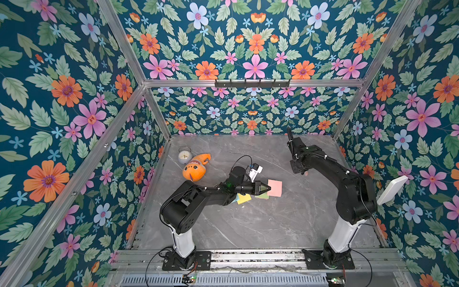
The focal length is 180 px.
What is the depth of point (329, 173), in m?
0.574
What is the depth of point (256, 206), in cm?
91.0
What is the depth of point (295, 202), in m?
0.931
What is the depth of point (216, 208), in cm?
91.1
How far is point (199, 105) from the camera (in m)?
1.076
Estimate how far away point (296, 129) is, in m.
1.226
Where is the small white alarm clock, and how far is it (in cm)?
(185, 154), 106.9 cm
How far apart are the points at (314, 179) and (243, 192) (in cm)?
46.9
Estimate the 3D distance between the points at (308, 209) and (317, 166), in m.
0.371
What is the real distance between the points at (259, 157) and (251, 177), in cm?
31.0
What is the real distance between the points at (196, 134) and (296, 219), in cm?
85.1
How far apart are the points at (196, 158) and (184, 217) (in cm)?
59.2
